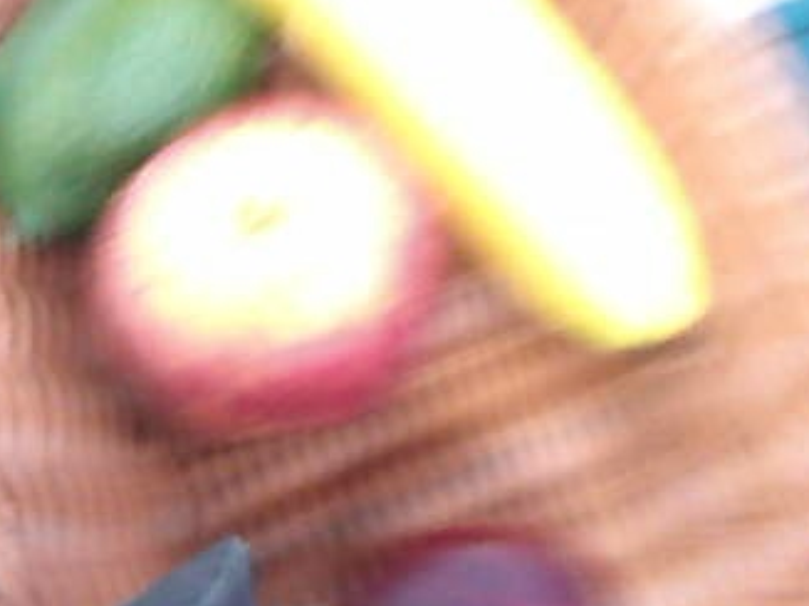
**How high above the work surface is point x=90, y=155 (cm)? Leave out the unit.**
5.6

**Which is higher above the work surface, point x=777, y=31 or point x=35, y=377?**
point x=35, y=377

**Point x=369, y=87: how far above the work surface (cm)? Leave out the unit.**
6.2

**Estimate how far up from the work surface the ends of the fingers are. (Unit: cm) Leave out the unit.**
16.3

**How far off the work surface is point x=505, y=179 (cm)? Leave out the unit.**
5.6

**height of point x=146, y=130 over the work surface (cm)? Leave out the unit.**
5.8

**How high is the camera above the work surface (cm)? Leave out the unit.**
28.9

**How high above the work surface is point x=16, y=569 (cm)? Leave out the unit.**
5.6

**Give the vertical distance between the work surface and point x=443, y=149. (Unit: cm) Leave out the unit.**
5.9

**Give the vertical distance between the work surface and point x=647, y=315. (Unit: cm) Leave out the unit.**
3.8

